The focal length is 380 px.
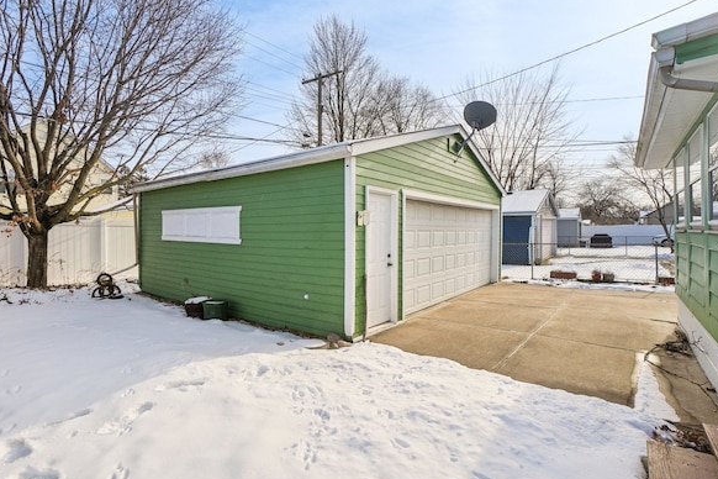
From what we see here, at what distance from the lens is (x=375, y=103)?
20668 mm

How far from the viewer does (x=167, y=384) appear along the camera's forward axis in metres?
3.45

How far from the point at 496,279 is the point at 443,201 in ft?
13.2

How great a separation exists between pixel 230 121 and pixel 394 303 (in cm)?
847

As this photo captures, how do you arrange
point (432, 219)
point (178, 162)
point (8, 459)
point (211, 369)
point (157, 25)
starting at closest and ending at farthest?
1. point (8, 459)
2. point (211, 369)
3. point (432, 219)
4. point (157, 25)
5. point (178, 162)

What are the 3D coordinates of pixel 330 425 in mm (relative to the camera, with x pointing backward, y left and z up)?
(-2832, 219, -1390)

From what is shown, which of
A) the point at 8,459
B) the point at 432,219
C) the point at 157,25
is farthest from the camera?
the point at 157,25

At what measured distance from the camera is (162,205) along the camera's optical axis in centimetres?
832

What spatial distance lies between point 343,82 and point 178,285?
14680 mm

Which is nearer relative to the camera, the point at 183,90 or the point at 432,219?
the point at 432,219

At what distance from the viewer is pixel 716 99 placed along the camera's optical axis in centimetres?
329

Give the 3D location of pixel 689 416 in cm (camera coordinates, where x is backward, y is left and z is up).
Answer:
(-308, -263, -141)

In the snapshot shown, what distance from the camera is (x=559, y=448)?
2.57 meters

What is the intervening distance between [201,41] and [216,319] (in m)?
7.46

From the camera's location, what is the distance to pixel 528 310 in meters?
6.87

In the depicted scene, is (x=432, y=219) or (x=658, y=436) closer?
(x=658, y=436)

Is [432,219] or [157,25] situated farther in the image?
[157,25]

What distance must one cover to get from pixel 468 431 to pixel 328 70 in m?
19.0

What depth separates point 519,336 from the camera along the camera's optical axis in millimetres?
5303

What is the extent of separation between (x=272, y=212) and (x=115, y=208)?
7.09 metres

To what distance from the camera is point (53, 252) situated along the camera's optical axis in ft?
32.9

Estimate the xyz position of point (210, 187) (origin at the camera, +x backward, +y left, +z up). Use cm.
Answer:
(-706, 282, 99)

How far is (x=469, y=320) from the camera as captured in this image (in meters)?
6.18
